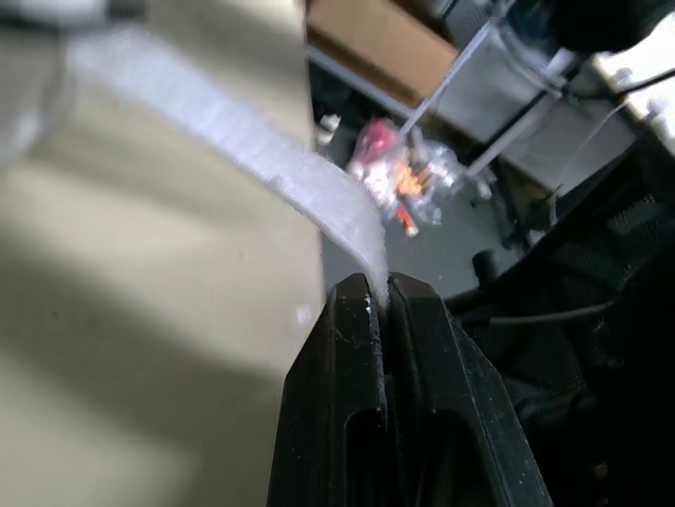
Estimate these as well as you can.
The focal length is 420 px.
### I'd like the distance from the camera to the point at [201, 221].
13.8 cm.

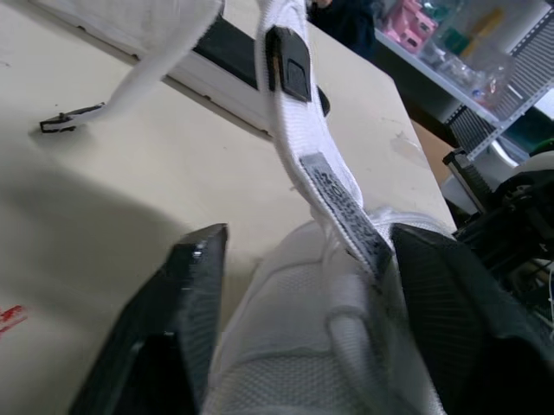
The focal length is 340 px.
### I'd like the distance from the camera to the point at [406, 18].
133.9 cm.

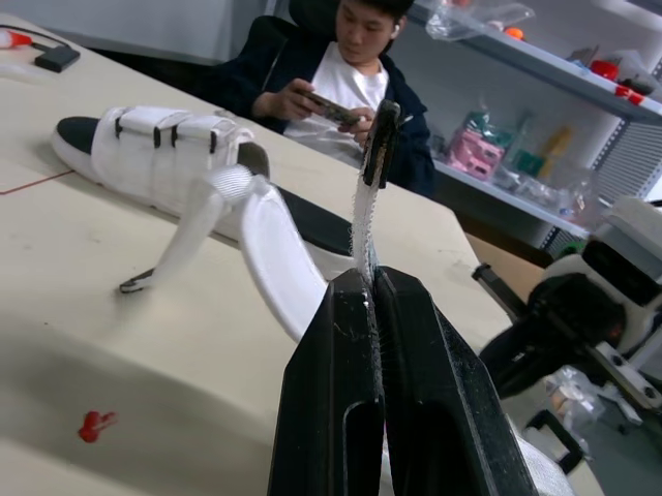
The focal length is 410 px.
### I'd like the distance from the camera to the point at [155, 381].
18.0 cm.

